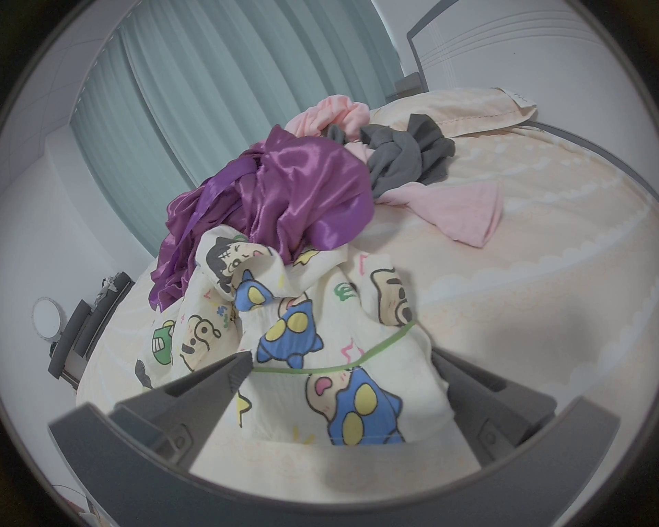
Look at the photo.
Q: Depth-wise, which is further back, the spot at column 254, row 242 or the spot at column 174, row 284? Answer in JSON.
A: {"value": "spot at column 174, row 284"}
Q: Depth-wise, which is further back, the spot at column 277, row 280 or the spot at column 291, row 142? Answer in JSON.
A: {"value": "spot at column 291, row 142"}
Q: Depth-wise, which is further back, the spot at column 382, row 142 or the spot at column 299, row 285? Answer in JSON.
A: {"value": "spot at column 382, row 142"}
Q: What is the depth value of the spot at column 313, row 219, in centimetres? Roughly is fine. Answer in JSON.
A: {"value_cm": 12}
